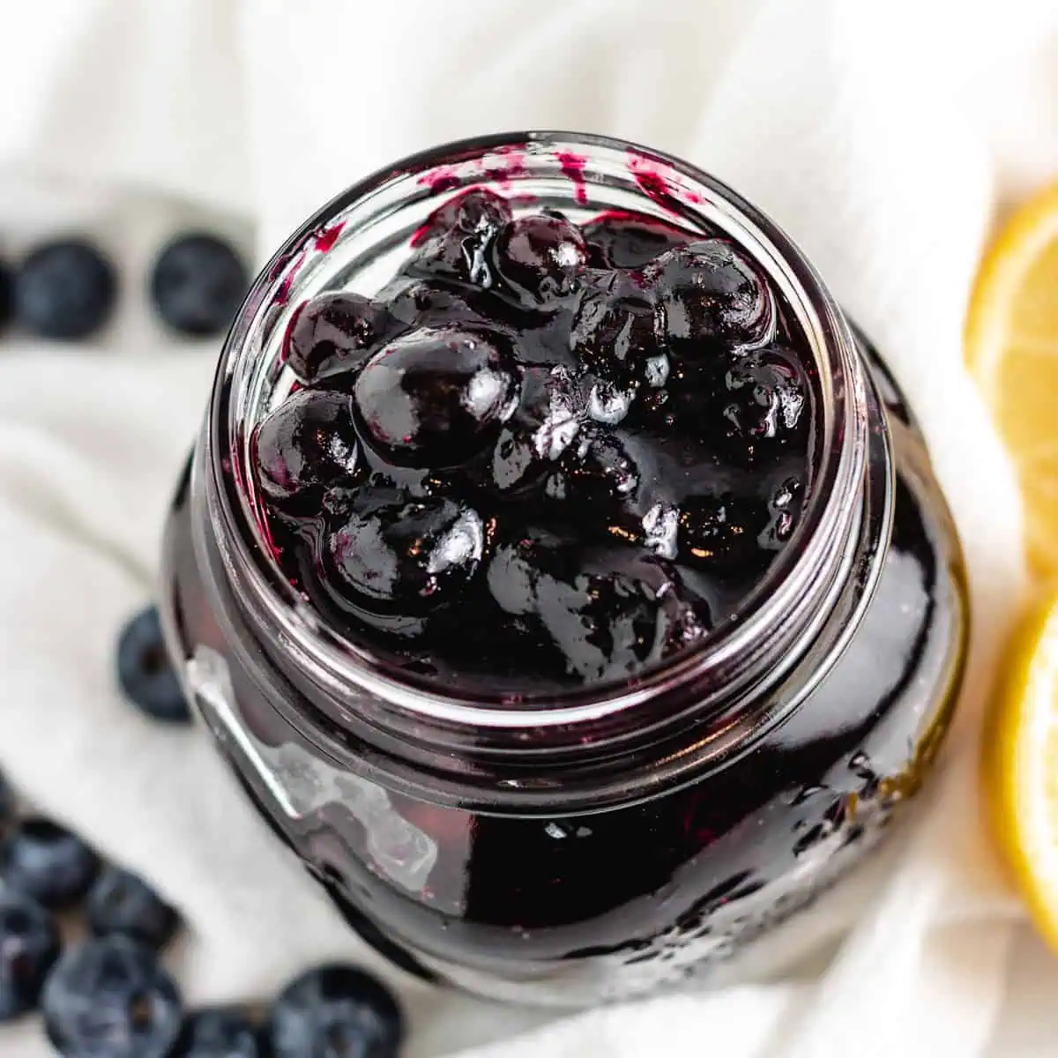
[request] The jar neck — how wide is it in reality? (in inches)
[reply] roughly 2.5 inches
[request] gripper aperture needed for the jar rim? (in inches)
[reply] roughly 2.4 inches
[request] Find the depth of the jar neck. (in inches)
[reply] roughly 7.3 inches
